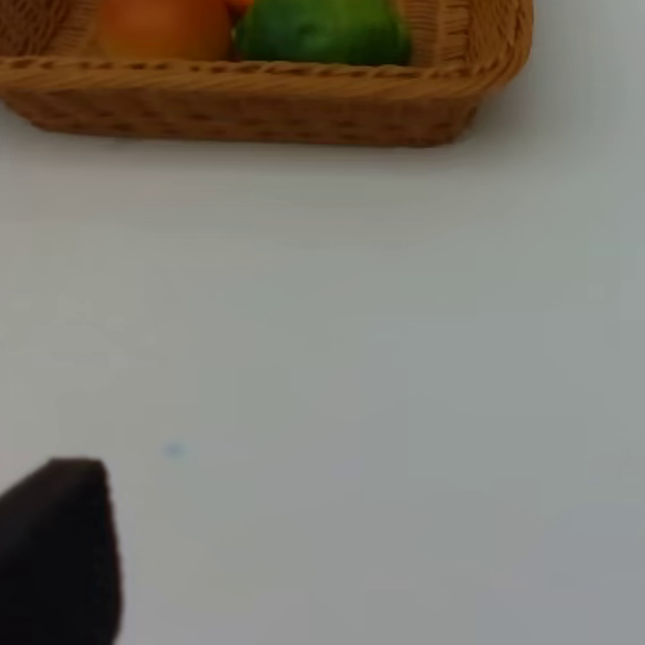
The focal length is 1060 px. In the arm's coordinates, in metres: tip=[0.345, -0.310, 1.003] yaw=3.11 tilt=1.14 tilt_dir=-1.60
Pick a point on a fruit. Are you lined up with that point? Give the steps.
Fruit: pixel (308, 18)
Where the gripper would land if lowered straight down: below the picture
Gap right in the picture ≈ -0.073 m
Gap up in the picture ≈ 0.368 m
Picture right, in the arm's axes = (cos(yaw), sin(yaw)) = (cos(3.11), sin(3.11)) = (-1.000, 0.032)
Picture up, in the arm's axes = (-sin(yaw), cos(yaw)) = (-0.032, -1.000)
Move = gap right * picture right + gap up * picture up = -0.073 * (-1.000, 0.032) + 0.368 * (-0.032, -1.000) = (0.061, -0.370) m
Goal = tip + move = (0.345, -0.310) + (0.061, -0.370) = (0.406, -0.680) m
Length of the move = sqrt(0.061^2 + (-0.370)^2) = 0.375 m
Lined up (within 0.02 m)? 0.375 >= 0.02, so no
